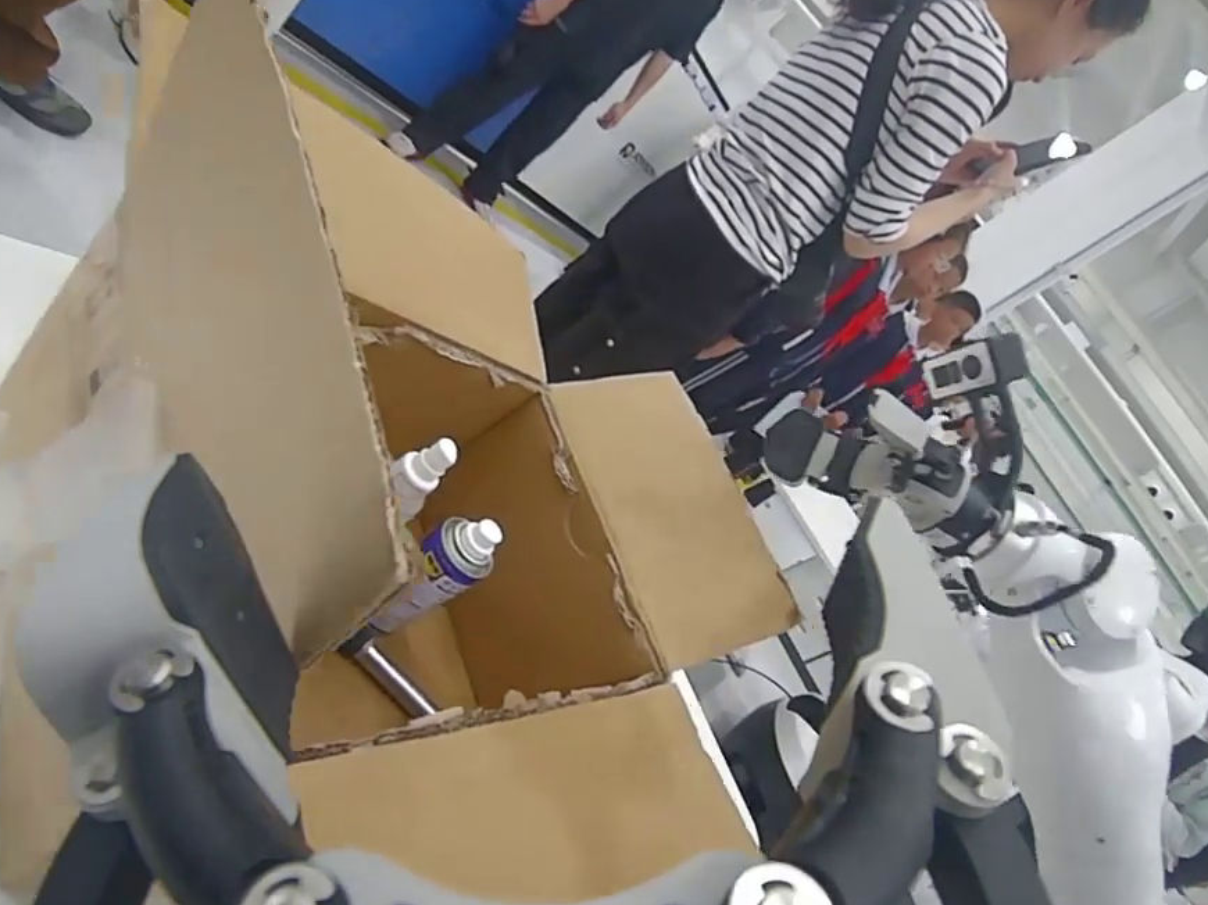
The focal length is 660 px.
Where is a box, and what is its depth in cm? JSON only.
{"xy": [408, 313], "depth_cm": 39.4}
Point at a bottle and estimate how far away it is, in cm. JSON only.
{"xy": [415, 475], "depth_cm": 38.9}
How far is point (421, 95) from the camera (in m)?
2.801
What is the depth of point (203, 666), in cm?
8.0
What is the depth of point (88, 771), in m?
0.078
